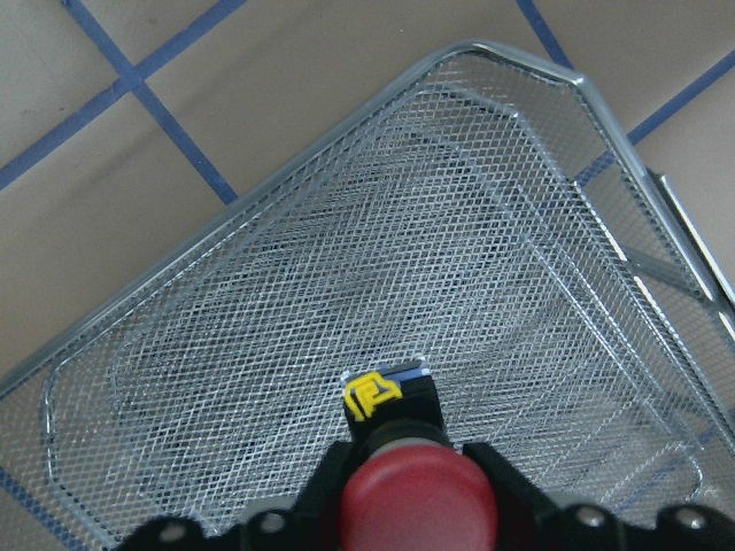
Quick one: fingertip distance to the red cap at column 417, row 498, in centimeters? About 3.1 centimeters straight-line.
